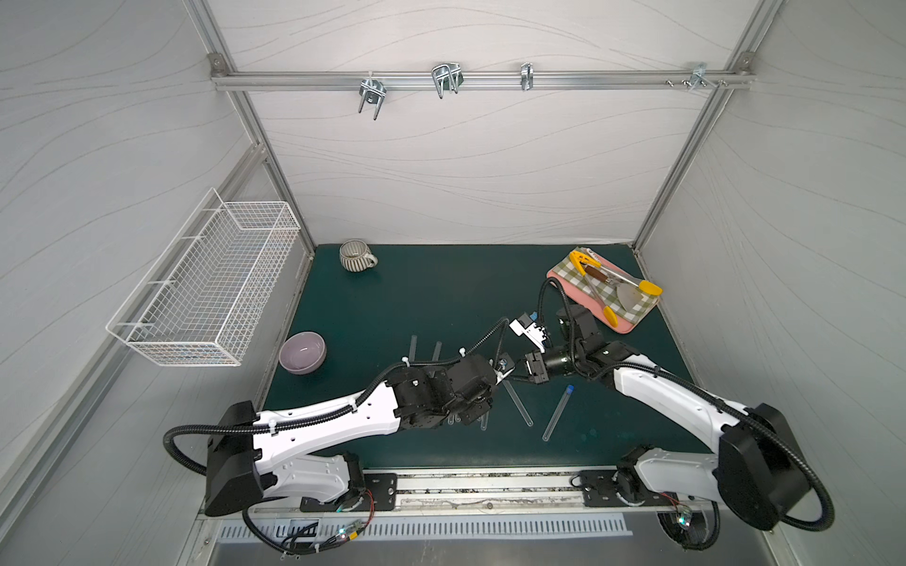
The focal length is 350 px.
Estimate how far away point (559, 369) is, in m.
0.697
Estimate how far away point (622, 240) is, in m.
1.281
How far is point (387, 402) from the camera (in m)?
0.492
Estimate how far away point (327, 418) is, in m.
0.443
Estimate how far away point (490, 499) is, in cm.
74.1
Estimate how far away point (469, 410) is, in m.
0.651
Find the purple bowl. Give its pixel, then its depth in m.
(304, 353), 0.938 m
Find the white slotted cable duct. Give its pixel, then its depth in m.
(611, 524), 0.717 m
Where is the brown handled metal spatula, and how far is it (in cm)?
(629, 296), 108.9 cm
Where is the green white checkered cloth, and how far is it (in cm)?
(620, 295), 107.6 cm
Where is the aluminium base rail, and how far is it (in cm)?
(419, 489), 76.1 cm
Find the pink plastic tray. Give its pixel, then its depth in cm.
(614, 265), 117.2 cm
